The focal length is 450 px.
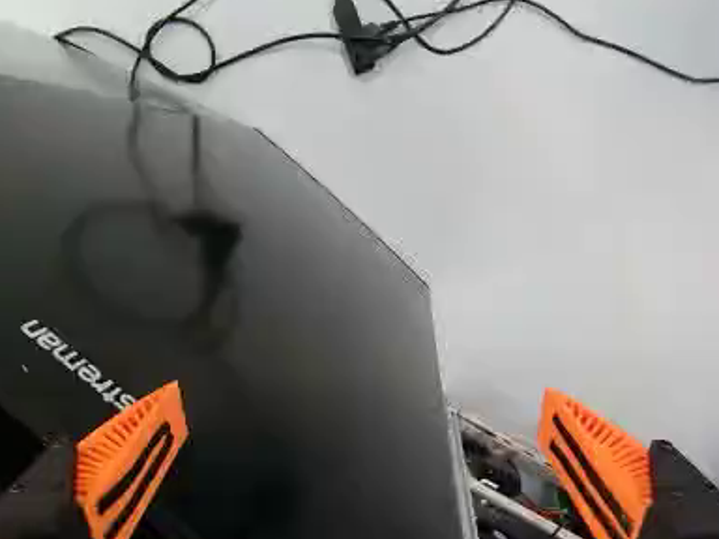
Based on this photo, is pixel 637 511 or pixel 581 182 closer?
pixel 637 511

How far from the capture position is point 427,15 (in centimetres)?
82.2

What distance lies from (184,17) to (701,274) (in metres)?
1.100

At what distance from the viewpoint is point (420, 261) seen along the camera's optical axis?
3.014 feet

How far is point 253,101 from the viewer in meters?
0.886

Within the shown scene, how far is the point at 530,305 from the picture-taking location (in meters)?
0.915

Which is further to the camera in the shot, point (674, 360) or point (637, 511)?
point (674, 360)

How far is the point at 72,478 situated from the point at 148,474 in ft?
0.103

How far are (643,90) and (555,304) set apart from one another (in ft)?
1.355

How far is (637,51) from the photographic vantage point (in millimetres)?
800

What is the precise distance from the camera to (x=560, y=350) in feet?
3.040

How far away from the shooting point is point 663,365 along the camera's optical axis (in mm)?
912

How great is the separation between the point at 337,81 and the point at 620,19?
49.9cm

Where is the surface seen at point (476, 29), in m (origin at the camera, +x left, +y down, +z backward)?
(-0.206, -0.423, -0.820)

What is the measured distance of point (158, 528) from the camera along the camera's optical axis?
0.158m

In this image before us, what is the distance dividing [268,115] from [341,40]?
191 millimetres

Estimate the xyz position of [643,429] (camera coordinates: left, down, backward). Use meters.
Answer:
(-0.613, 0.346, -0.942)

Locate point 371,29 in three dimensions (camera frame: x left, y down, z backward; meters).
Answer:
(-0.021, -0.425, -0.825)

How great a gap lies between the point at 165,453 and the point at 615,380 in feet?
3.262

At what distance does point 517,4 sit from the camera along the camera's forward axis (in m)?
0.805

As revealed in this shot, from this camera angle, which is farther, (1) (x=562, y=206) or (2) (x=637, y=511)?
(1) (x=562, y=206)
